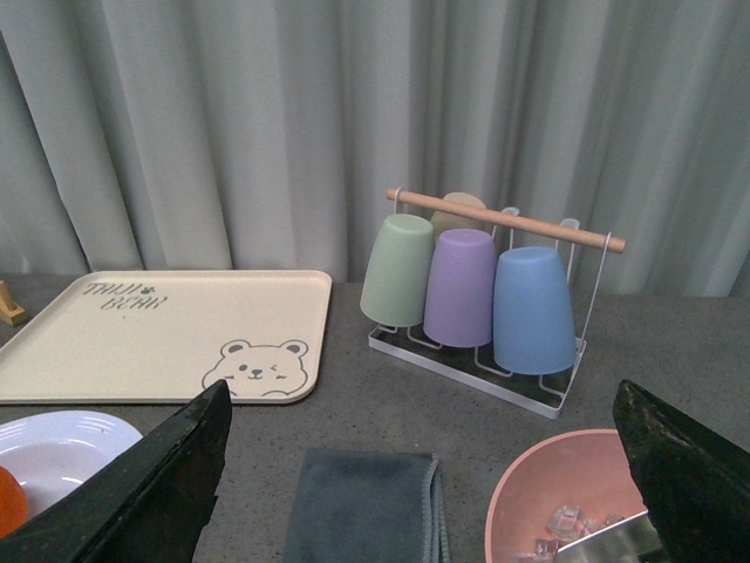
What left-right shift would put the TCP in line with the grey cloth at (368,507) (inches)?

0.6 in to the left

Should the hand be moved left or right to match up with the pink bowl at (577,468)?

Right

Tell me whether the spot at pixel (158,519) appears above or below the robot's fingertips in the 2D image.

Below

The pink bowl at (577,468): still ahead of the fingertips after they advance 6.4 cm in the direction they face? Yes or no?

Yes

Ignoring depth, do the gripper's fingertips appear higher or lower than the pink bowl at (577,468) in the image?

Higher

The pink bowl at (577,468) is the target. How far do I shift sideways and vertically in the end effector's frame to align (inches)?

5.4 in to the right, 8.3 in down

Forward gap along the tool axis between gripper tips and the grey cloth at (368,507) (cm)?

16.0 cm

